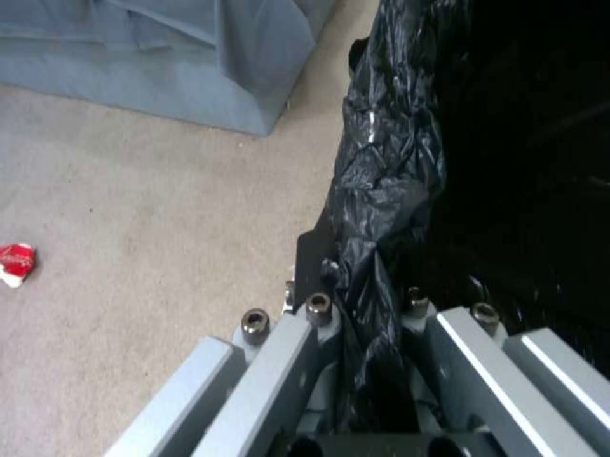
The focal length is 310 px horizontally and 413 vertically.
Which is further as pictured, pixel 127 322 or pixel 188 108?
pixel 188 108

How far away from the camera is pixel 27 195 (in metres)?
0.805

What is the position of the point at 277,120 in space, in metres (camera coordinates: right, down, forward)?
(-0.055, -0.182, 0.675)

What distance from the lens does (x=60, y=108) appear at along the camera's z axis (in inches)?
37.44

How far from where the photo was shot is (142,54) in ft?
2.089

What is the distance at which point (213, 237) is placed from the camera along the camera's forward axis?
0.589 meters

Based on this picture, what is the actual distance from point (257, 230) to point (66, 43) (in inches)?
23.54

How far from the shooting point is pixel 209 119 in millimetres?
702

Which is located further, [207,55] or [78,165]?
[78,165]

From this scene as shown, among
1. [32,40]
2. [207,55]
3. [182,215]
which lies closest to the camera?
[207,55]

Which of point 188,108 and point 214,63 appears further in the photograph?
point 188,108

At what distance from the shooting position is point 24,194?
0.810 m

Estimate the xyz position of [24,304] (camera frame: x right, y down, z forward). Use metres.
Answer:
(-0.576, 0.111, 0.643)

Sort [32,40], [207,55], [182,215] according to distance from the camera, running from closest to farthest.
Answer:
[207,55] → [182,215] → [32,40]

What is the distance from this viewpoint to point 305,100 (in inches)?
26.88

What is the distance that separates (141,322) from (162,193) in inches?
8.70

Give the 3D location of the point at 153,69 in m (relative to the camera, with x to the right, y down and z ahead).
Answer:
(-0.315, -0.259, 0.655)

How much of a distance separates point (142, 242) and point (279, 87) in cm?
36.0

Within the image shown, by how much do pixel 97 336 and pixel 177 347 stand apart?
0.173 metres

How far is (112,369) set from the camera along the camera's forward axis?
525mm

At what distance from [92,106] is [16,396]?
61.3cm

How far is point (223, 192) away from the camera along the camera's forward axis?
630 millimetres

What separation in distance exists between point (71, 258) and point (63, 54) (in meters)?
0.407
